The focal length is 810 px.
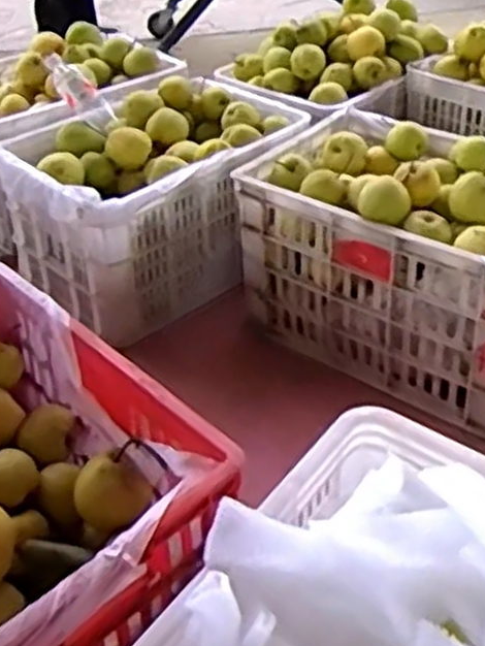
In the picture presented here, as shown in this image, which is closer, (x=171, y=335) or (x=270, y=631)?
(x=270, y=631)

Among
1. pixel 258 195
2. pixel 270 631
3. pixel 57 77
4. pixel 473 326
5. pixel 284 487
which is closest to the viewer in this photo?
pixel 270 631

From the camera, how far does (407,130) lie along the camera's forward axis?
1357 mm

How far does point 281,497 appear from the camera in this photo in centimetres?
79.2

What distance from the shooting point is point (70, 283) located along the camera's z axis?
4.666 ft

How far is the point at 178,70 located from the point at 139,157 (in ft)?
1.316

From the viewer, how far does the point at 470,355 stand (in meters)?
1.171

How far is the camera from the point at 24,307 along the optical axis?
1034 millimetres

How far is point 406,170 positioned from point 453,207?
0.090 metres

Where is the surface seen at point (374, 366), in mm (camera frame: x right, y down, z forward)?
(207, 64, 1300)

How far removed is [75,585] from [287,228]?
721 mm

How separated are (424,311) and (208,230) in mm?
430

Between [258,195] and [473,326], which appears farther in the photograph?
[258,195]

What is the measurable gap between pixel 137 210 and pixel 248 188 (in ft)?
0.595

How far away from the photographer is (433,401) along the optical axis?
1266 mm

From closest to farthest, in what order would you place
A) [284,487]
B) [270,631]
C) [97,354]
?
[270,631] → [284,487] → [97,354]

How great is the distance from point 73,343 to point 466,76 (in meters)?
1.064

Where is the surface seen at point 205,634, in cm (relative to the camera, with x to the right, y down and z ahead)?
(-3.0, 24.4, 68.5)

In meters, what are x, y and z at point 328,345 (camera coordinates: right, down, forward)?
(0.141, 0.032, 1.345)

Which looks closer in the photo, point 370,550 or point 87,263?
point 370,550

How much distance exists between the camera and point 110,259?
1314 mm

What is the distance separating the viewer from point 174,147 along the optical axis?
1445 millimetres

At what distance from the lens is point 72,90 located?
4.759ft
